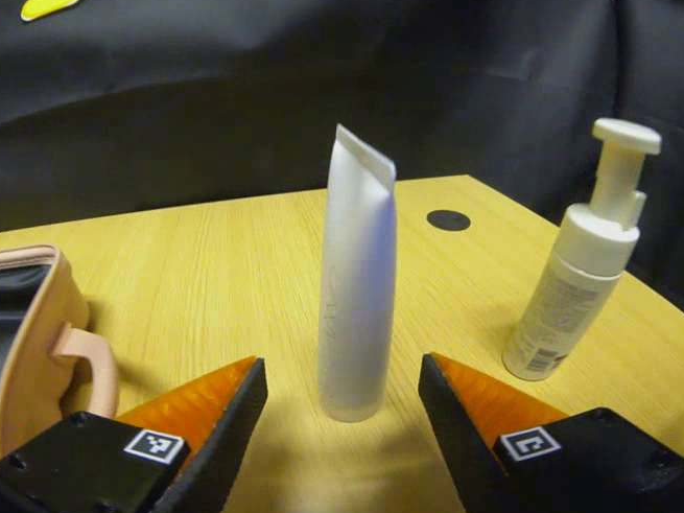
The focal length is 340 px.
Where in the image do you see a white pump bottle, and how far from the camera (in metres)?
(572, 303), 0.138 metres

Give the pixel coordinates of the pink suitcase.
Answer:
(29,345)

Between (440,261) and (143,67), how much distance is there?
1.286 ft

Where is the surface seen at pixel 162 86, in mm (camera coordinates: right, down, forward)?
(-201, -205, 279)

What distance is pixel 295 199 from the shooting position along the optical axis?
41.3 centimetres

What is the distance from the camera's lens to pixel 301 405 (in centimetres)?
17.7

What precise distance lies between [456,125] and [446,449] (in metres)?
0.46

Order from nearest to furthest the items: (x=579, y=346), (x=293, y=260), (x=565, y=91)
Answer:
(x=579, y=346) → (x=293, y=260) → (x=565, y=91)

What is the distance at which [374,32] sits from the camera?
311 millimetres

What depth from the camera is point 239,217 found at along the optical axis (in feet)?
1.22

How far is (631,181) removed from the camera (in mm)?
101

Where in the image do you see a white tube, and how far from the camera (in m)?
(356, 280), 0.113 m

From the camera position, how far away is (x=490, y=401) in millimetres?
99

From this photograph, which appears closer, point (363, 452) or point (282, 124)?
point (363, 452)

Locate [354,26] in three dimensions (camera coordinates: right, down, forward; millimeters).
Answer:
(13, -302, 299)

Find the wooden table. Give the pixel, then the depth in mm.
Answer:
[207, 259], 301 mm

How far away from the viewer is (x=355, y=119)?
383mm

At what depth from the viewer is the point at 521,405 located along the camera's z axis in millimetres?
92

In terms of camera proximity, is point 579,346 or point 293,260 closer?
point 579,346

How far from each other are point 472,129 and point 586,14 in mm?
413

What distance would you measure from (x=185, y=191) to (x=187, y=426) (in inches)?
14.35
